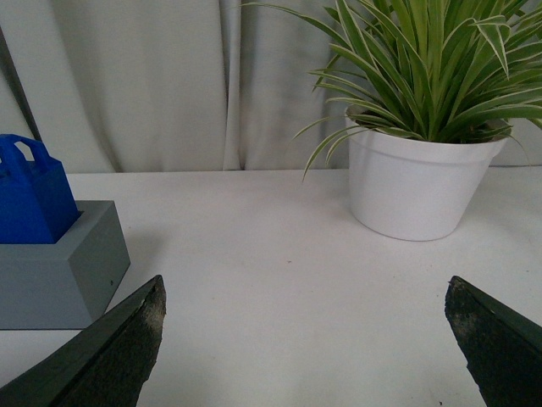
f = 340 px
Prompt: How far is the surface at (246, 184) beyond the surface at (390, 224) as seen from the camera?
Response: 14.1 centimeters

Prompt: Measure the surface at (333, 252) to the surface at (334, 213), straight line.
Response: 9.0 centimeters

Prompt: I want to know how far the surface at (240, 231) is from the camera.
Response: 43.5 centimeters

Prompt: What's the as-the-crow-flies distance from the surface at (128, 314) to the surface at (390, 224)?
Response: 37.7 centimeters

